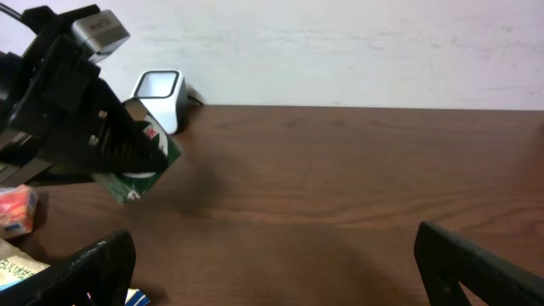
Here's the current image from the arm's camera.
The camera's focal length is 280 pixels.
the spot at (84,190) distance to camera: 37.0 cm
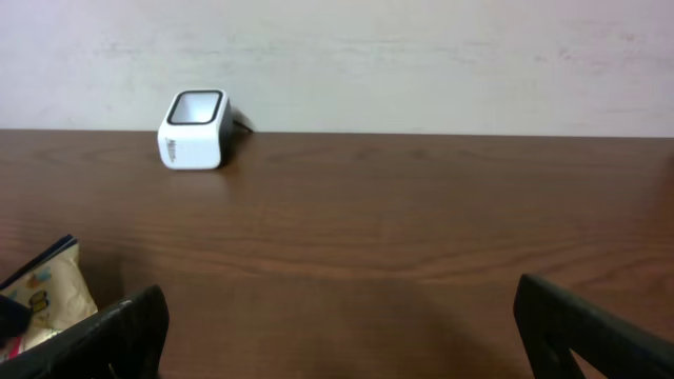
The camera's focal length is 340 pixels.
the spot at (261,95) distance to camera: 58.2 cm
